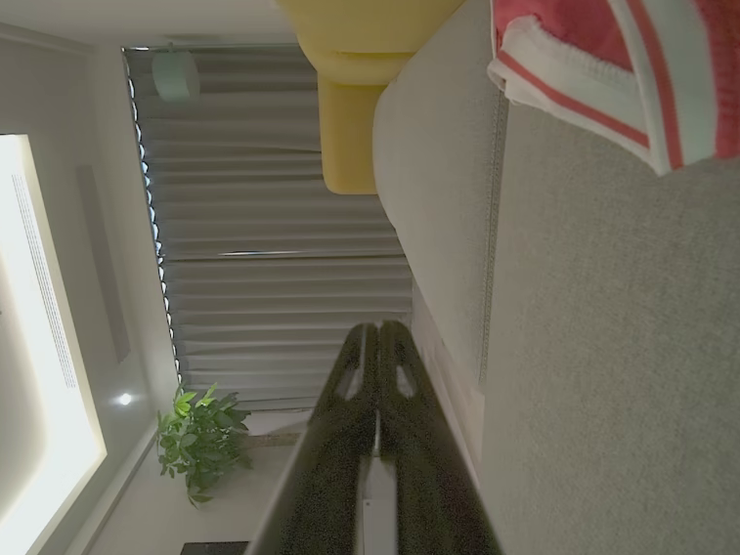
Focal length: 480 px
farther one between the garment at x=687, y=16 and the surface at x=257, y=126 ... the surface at x=257, y=126
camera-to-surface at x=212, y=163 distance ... 3.63 meters
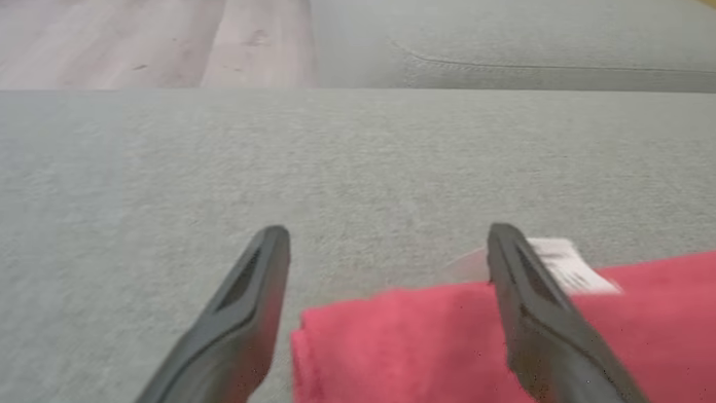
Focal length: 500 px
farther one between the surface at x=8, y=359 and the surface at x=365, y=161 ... the surface at x=365, y=161
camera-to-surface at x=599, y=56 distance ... 0.52 meters
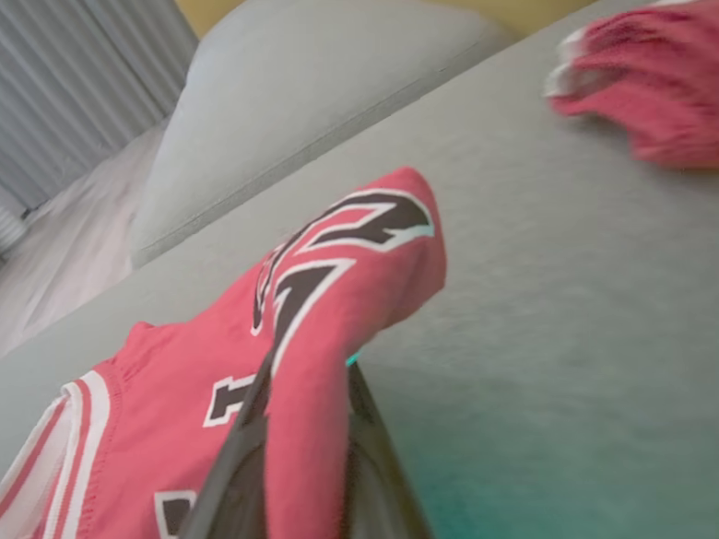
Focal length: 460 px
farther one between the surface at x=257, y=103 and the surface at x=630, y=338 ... the surface at x=257, y=103
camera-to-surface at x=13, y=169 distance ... 3.30 meters
